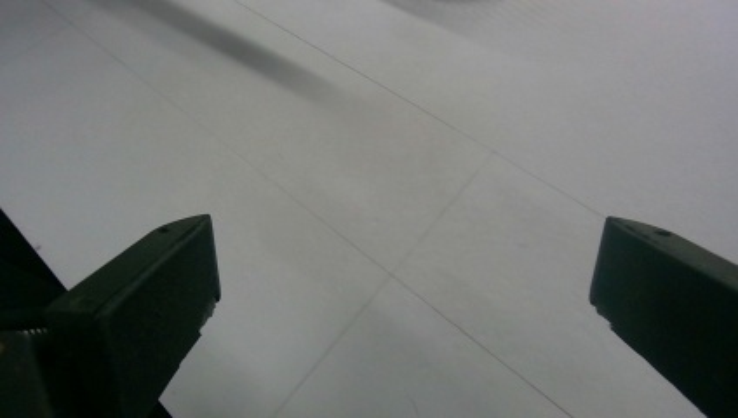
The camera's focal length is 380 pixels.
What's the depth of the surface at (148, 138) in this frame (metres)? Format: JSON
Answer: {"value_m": 0.230}
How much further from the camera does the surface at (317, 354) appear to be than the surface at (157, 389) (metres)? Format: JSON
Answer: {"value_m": 0.105}
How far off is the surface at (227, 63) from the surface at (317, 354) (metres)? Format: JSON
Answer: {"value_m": 0.197}
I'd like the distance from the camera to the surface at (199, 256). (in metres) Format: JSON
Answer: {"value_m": 0.082}
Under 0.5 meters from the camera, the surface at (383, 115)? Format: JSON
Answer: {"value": true}
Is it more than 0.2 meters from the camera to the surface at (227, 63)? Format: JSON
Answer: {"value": true}
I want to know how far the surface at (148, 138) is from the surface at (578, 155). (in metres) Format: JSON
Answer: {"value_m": 0.252}
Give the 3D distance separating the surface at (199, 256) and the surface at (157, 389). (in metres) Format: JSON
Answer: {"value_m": 0.027}
